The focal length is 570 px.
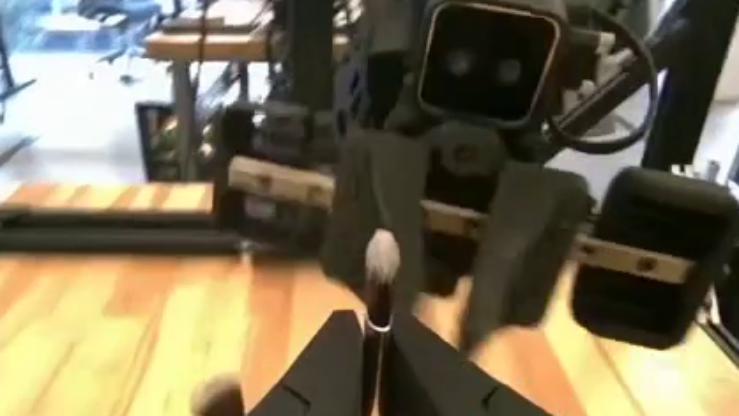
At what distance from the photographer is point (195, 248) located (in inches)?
23.53

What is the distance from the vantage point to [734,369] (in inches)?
18.75

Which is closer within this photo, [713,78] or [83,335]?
[83,335]

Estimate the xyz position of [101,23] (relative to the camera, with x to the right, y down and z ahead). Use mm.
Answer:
(-1859, -1274, 3886)

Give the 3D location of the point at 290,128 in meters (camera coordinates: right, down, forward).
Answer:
(-0.030, -0.029, 0.214)

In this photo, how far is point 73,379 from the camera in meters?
0.42

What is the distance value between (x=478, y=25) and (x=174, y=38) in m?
1.75

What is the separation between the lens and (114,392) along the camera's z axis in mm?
415

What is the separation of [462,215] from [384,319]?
10.1 centimetres

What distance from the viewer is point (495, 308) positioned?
0.17 metres

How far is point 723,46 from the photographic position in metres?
0.53

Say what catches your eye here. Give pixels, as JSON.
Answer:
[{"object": "slim makeup brush", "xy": [375, 271]}]

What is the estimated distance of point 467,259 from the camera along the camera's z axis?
0.654 feet

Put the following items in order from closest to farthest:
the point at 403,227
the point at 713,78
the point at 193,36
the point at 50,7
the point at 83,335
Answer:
the point at 403,227
the point at 83,335
the point at 713,78
the point at 193,36
the point at 50,7

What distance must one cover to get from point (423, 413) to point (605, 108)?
53.3 centimetres

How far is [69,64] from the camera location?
3980mm

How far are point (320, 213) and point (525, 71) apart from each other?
0.282ft

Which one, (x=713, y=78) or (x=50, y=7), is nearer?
(x=713, y=78)
